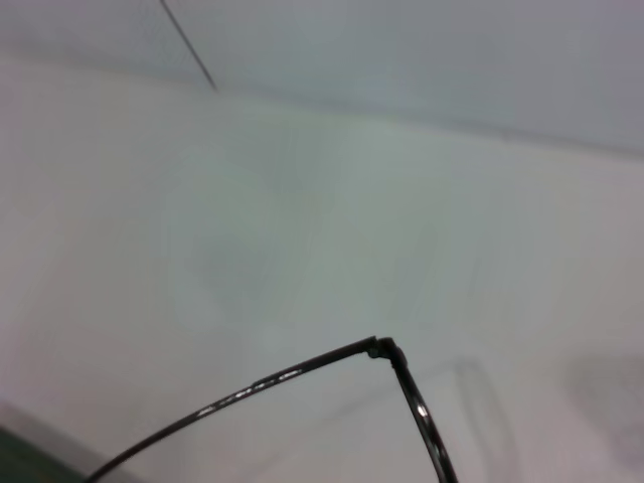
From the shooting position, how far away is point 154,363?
1.394 feet

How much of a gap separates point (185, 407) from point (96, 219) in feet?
0.695

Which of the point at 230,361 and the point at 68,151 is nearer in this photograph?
the point at 230,361

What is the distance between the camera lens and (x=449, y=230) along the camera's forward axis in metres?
0.401

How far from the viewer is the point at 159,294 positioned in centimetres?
45.8

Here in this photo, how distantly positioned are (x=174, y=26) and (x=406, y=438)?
0.368 meters

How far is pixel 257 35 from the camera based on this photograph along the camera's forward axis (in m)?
0.459

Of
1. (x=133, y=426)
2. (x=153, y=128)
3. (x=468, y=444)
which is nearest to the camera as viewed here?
(x=468, y=444)

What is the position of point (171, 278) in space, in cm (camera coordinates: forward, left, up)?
(46.3, 11.9, -2.7)

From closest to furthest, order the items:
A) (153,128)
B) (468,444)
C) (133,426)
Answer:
1. (468,444)
2. (133,426)
3. (153,128)

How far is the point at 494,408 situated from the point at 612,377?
6.2cm

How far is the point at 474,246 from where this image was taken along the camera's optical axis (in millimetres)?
388

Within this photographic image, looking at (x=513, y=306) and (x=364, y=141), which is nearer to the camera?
(x=513, y=306)

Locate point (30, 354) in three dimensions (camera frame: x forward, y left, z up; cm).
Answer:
(46.9, 22.7, -8.5)

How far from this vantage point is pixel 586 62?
0.337 metres

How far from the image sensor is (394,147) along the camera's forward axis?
45.8 cm

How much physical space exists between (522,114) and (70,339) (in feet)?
1.188

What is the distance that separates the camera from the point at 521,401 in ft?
1.071

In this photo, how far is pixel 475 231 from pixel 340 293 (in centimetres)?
9.6

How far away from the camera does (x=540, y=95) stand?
14.71 inches

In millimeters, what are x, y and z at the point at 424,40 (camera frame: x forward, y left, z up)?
(377, -58, 125)

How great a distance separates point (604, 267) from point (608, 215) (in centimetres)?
3.7
